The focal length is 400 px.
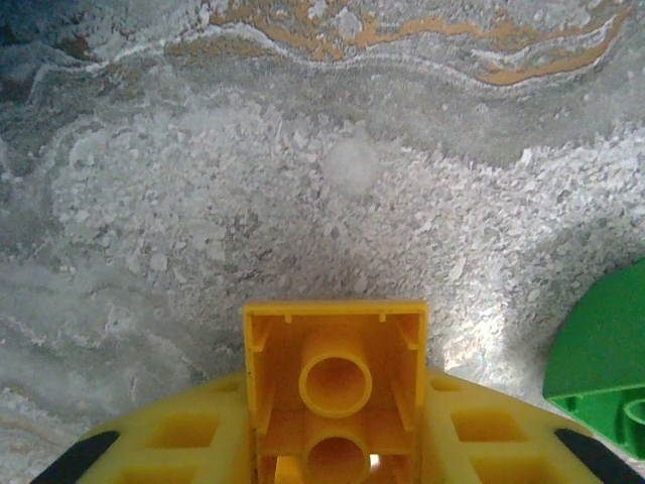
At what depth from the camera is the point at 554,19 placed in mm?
83

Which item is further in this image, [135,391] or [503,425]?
[135,391]

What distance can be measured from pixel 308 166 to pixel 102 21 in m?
0.05

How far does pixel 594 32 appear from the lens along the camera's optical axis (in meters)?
0.08

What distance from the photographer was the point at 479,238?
9.1 cm

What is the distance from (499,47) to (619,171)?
0.04 meters

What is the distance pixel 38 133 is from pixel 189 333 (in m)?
0.05

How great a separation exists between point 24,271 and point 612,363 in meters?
0.13

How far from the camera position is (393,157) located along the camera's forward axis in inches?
3.42

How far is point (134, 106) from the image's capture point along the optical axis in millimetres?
82

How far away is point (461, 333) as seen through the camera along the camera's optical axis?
0.10 metres

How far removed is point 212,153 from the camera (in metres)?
0.08

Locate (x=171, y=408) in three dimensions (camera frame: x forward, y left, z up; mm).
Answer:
(71, 28, -30)

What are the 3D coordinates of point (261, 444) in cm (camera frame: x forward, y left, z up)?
(7.5, 1.3, -3.8)

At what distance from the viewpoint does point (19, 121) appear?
8.1 centimetres

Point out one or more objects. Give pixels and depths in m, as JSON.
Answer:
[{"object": "yellow brick", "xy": [335, 367], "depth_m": 0.082}]

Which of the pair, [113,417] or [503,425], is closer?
[503,425]
